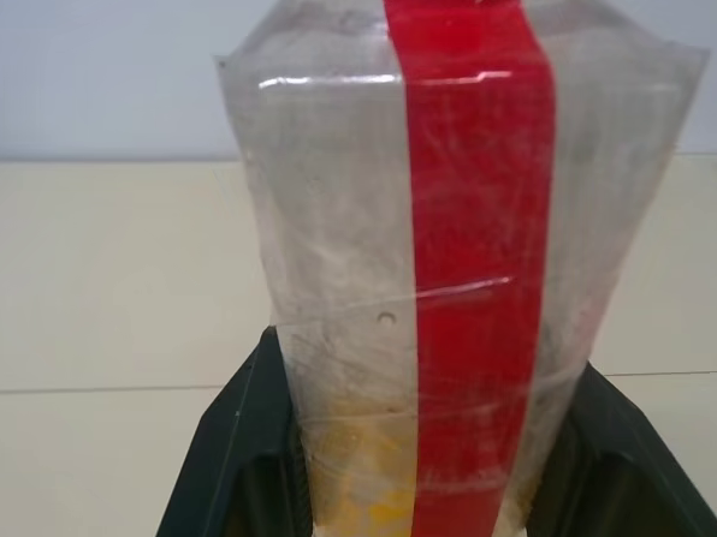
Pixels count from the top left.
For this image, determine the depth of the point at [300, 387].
Measured from the camera, the point at [300, 387] is 0.066 m away.
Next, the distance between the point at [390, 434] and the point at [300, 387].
As the crow flies, the point at [390, 434] to the point at [300, 387] is 0.014 m.
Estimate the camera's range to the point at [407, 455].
Seen from the camera, the point at [407, 455] lies at a depth of 0.061 m.
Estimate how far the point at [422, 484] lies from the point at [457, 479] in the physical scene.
The direct distance between the point at [457, 479] and the point at [422, 484] works out to 0.005 m.
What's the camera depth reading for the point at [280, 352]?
By my estimate, the point at [280, 352] is 0.070 m from the camera.
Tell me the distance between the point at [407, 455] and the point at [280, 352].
The point at [407, 455] and the point at [280, 352] sit about 0.023 m from each other.
